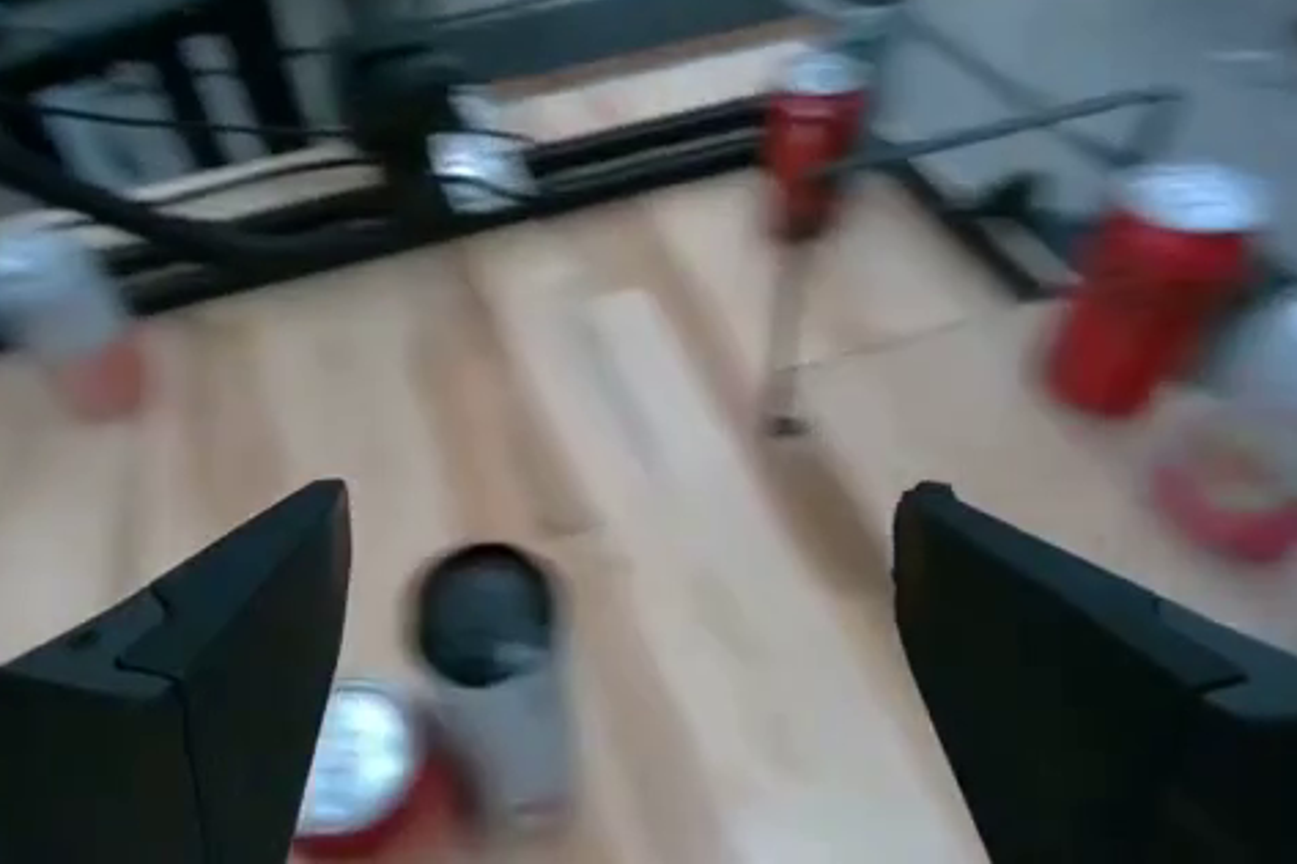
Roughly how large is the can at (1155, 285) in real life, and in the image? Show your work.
Actual size: about 13.0 cm
Edge pixels: (1096, 411), (1214, 164)
Apparent size = sqrt((1214 - 1096)^2 + (411 - 164)^2) = 274 px
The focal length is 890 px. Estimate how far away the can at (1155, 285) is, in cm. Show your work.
Depth = focal length * actual size / apparent size = 890 * 13.0 / 274 = 42.2 cm
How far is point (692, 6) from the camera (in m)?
2.731
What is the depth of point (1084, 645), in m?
0.072
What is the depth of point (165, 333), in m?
0.657
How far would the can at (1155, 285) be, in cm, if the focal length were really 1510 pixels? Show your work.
Depth = focal length * actual size / apparent size = 1510 * 13.0 / 274 = 71.6 cm
